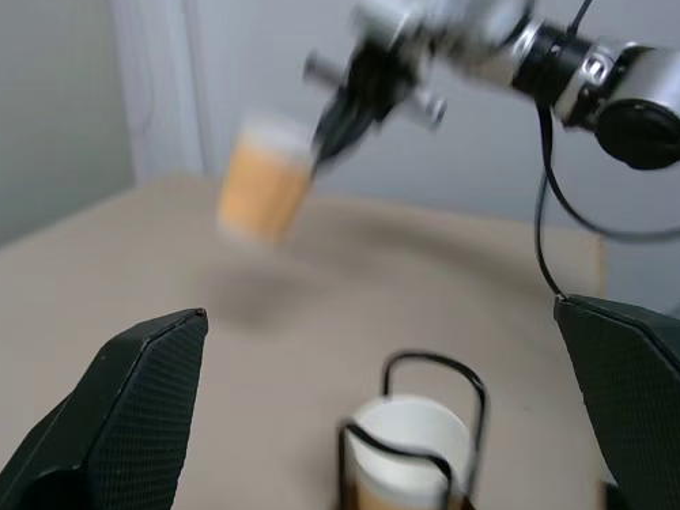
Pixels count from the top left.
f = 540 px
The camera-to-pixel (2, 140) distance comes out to eight hundred thirty-four millimetres.
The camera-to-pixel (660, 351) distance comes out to seventy-five millimetres.
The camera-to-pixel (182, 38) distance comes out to nine hundred fifty-one millimetres.
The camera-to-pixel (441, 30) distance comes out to four hundred thirteen millimetres.
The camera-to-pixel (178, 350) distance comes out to eighty-eight millimetres.
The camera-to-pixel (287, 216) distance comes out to four hundred fifty-two millimetres.
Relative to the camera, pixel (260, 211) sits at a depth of four hundred thirty-nine millimetres.
